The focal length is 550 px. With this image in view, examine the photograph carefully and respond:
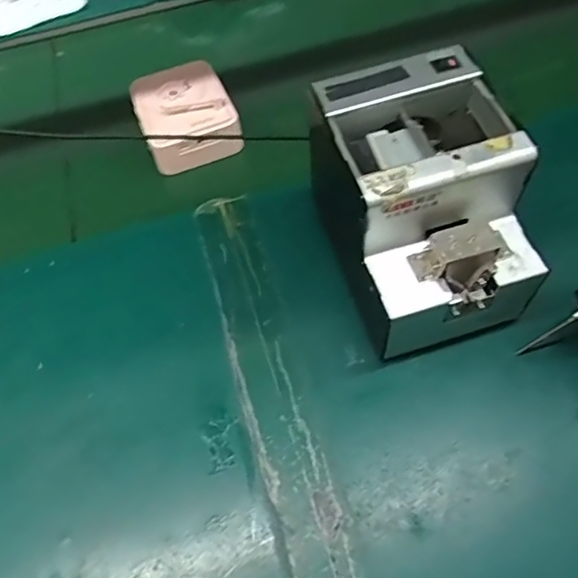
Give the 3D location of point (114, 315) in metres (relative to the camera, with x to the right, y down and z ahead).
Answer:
(-0.160, 0.025, 0.508)

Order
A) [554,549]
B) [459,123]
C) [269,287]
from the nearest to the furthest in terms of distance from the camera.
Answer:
[554,549], [459,123], [269,287]

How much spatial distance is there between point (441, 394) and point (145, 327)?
0.863 ft

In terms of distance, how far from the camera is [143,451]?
434 millimetres

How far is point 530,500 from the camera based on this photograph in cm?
39.7

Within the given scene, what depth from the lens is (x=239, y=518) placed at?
40.5 cm

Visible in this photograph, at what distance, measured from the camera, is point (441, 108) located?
42.6 cm

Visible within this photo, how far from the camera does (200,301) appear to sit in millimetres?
504

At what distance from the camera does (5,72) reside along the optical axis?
2.374 ft

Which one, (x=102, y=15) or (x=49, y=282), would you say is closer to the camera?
(x=49, y=282)

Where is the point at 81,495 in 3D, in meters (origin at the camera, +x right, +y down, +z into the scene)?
(-0.158, 0.158, 0.422)

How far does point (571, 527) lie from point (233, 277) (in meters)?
0.33

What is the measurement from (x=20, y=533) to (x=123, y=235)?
279 mm

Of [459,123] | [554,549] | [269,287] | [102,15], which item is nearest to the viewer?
[554,549]

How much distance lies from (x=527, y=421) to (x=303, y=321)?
0.19 m

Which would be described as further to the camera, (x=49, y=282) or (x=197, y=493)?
(x=49, y=282)

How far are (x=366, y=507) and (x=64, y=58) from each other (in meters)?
0.70

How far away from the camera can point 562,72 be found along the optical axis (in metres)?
0.72

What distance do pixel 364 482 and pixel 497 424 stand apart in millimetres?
111

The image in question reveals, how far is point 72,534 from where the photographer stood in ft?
1.34

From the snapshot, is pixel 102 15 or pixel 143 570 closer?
pixel 143 570

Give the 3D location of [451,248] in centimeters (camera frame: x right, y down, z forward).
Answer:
(11.3, -2.8, 38.4)

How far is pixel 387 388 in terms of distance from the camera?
1.466 ft
